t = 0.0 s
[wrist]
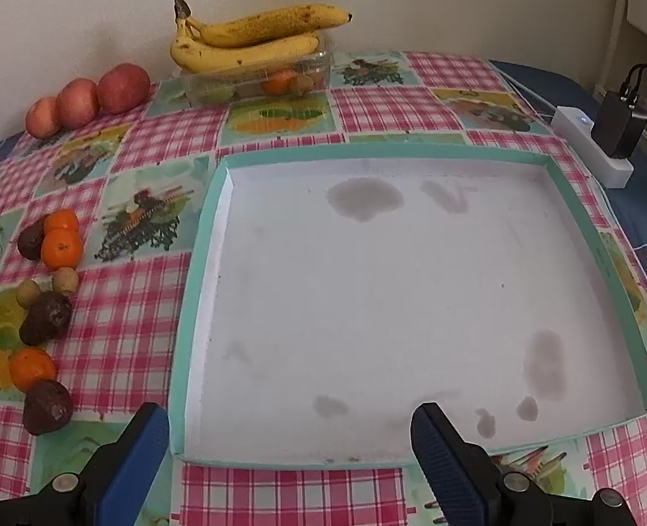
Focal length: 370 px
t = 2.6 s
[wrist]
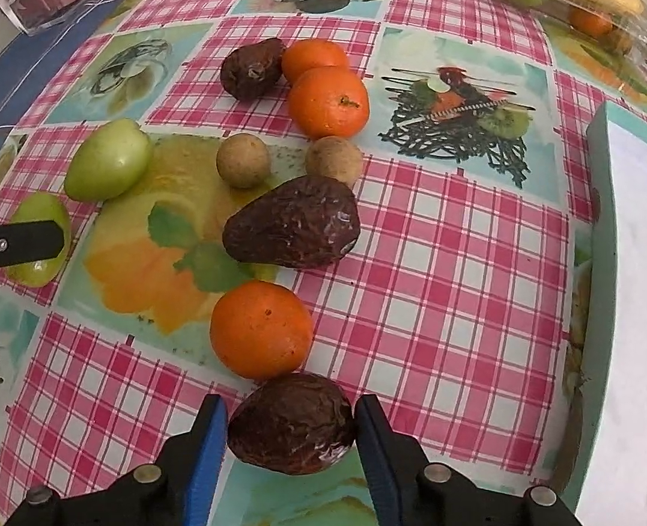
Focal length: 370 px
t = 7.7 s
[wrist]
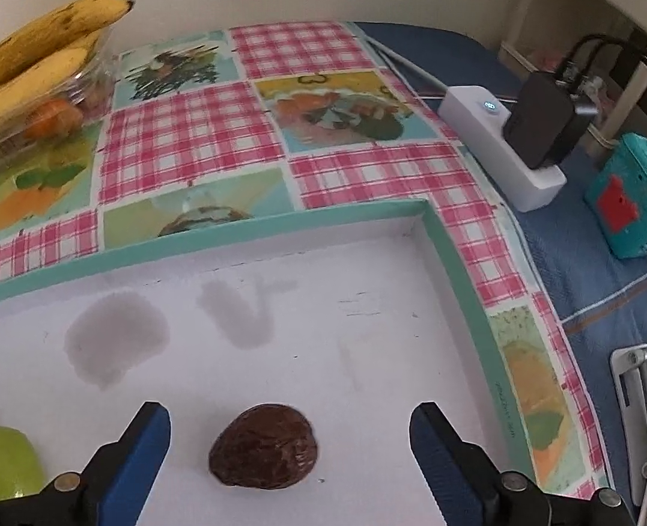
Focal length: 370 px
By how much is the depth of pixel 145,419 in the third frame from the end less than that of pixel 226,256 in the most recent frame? 9.5 cm
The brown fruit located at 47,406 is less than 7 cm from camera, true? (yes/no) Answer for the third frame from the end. no
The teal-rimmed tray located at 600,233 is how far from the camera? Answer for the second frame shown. 13.6 cm
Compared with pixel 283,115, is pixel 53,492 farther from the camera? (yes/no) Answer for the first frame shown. no
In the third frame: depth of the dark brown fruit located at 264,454 11.9 cm
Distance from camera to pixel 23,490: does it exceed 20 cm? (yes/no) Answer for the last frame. no
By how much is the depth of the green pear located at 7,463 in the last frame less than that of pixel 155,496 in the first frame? 6.5 cm
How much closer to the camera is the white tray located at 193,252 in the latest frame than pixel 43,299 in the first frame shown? 3.8 cm
